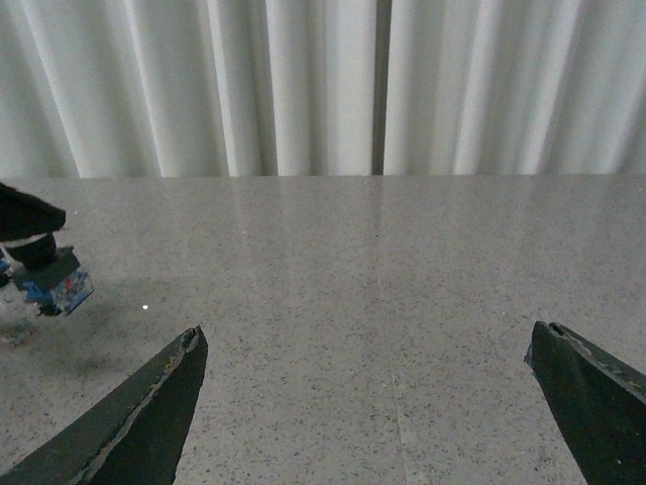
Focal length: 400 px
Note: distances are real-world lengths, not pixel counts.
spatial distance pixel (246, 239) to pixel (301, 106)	27.9 centimeters
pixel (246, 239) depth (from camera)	48.0 centimeters
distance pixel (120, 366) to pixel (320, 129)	49.6 centimeters
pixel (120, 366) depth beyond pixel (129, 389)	23.4 centimeters
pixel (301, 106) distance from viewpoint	64.5 centimeters
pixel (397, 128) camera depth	64.6 centimeters
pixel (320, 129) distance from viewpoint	68.1 centimeters
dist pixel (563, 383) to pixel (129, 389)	9.0 centimeters
